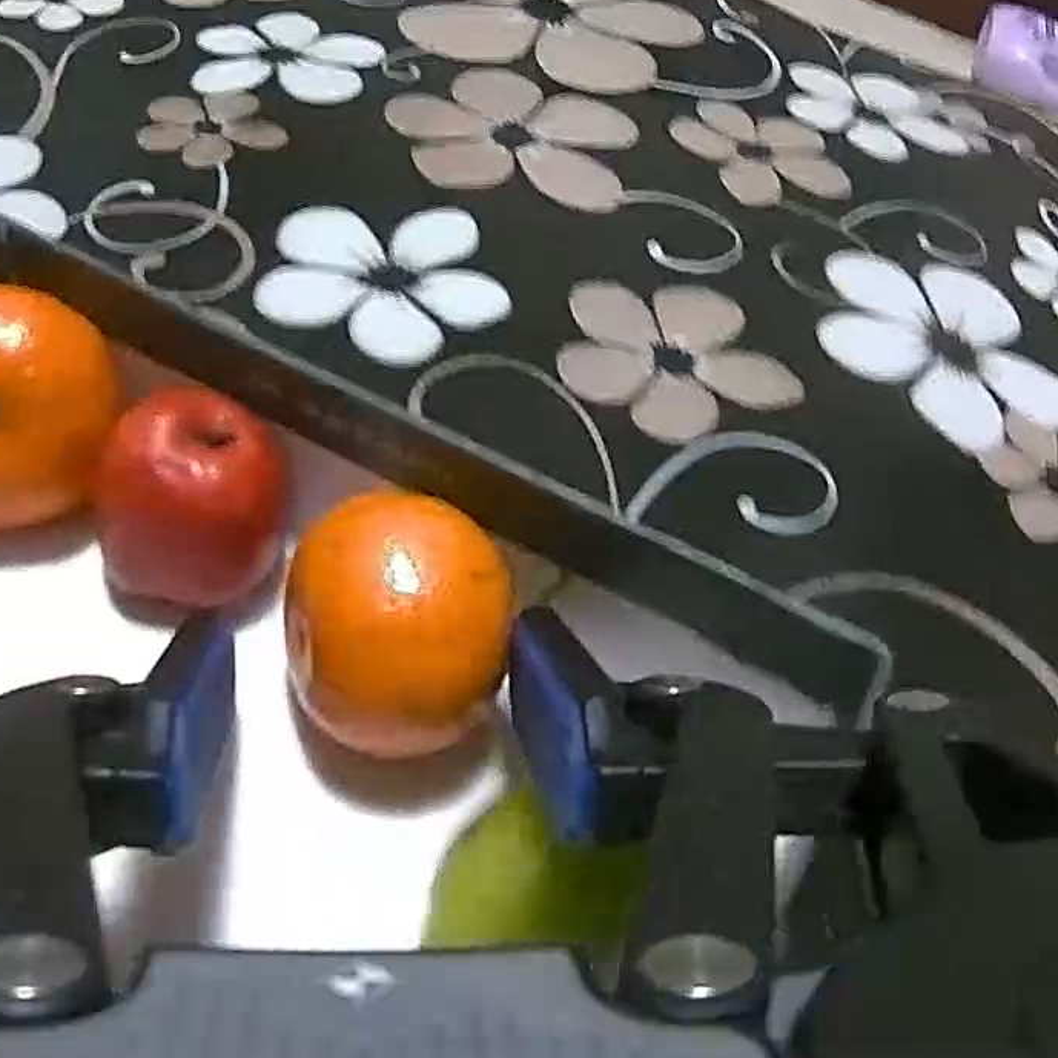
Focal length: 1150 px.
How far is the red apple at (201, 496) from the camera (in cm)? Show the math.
Real size ~ 3.1 cm
Edges: (95, 496), (286, 496)
Size in pixels = 286 - 95 = 191 px
Distance from the camera = focal length * real size / size in pixels = 1150 * 3.1 / 191 = 18.7 cm
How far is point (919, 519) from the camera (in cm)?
22.2
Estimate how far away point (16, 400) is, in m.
0.187
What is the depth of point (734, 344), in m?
0.260
